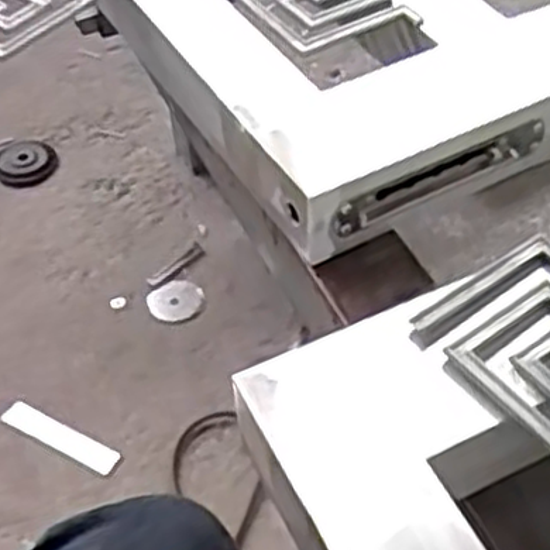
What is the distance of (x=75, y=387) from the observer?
1.177m

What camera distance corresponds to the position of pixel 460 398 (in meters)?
0.545

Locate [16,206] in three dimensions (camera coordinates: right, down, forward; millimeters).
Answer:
(-380, -102, 1404)

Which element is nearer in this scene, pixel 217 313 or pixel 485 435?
pixel 485 435

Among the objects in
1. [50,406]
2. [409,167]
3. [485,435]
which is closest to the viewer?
[485,435]

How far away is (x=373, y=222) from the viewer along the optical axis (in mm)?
716

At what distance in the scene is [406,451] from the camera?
52.2 centimetres

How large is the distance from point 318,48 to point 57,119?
0.807 metres

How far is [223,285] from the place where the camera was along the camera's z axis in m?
1.266

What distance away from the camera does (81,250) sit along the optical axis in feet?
4.330

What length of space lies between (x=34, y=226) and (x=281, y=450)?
0.921 meters

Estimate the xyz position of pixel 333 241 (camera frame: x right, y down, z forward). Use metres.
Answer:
(0.044, -0.025, 0.705)

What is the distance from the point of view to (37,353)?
48.49 inches

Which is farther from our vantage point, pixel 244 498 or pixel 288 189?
pixel 244 498

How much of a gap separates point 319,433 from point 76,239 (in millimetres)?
869

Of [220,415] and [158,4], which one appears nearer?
[158,4]

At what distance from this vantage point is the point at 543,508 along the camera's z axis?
0.568 metres

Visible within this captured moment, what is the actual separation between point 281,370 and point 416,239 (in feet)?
2.696

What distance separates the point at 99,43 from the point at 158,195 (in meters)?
0.386

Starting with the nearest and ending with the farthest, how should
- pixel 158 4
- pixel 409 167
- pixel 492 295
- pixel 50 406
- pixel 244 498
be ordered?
pixel 492 295 < pixel 409 167 < pixel 158 4 < pixel 244 498 < pixel 50 406

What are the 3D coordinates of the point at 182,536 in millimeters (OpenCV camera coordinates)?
(-50, 144, 527)

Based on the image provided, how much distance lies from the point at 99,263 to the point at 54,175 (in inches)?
8.68

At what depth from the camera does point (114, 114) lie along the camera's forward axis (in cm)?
151.9
